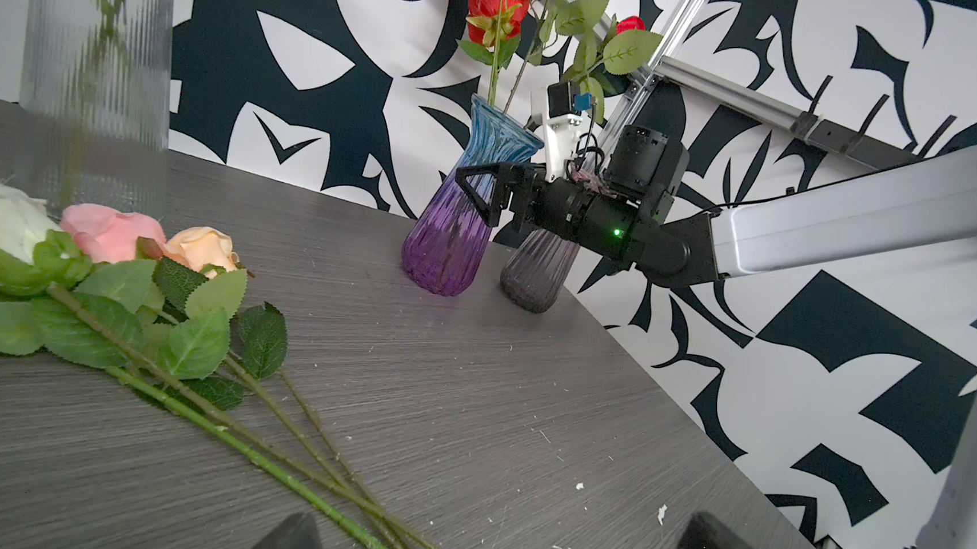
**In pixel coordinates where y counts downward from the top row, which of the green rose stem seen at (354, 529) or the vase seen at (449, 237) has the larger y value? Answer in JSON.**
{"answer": "the green rose stem"}

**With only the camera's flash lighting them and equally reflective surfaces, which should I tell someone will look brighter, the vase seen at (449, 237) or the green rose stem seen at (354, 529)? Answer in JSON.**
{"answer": "the green rose stem"}

